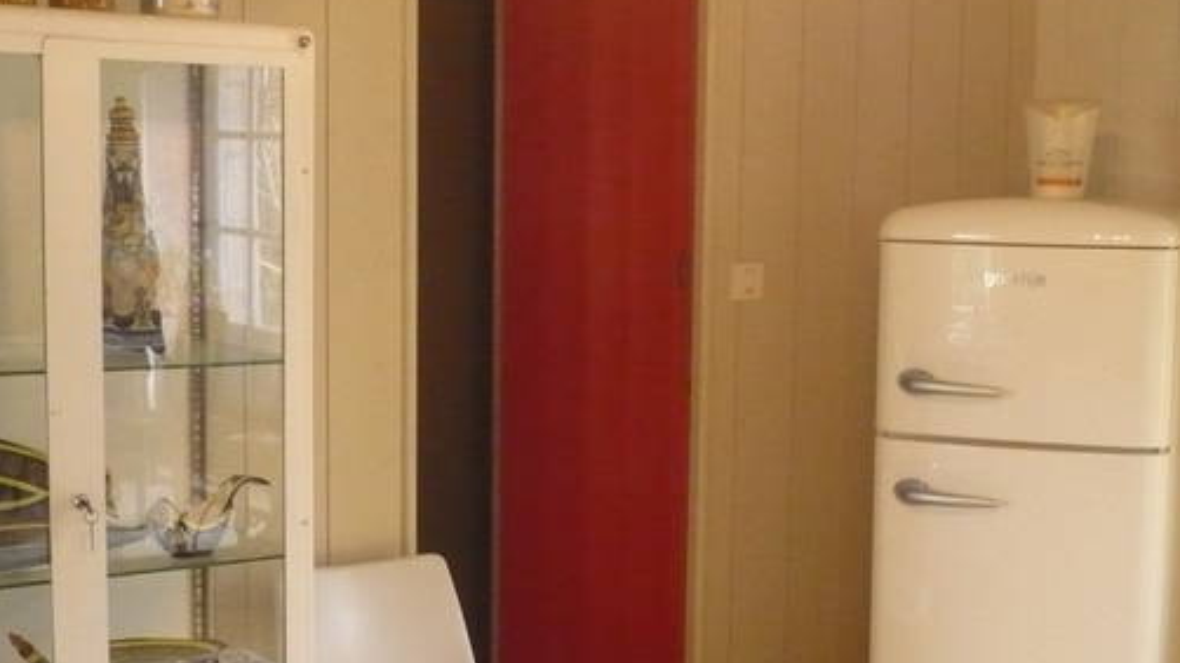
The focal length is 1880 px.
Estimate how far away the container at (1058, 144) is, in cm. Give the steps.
Endpoints: (1062, 101), (1062, 199)
True size ≈ 21.0 cm
Size in pixels = 199 - 101 = 98 px
Distance from the camera = focal length * true size / size in pixels = 1880 * 21.0 / 98 = 402.9 cm
